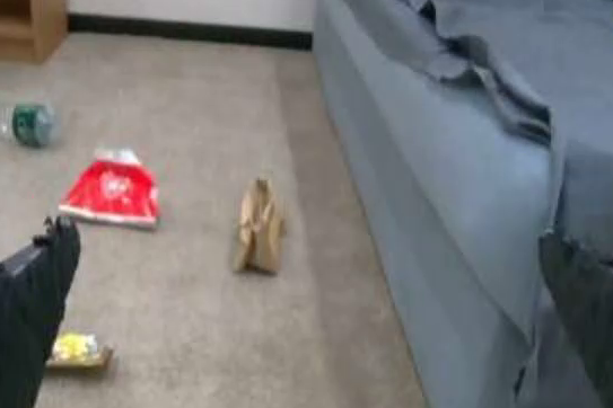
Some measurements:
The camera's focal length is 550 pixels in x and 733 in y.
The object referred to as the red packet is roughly 14.5 centimetres long.
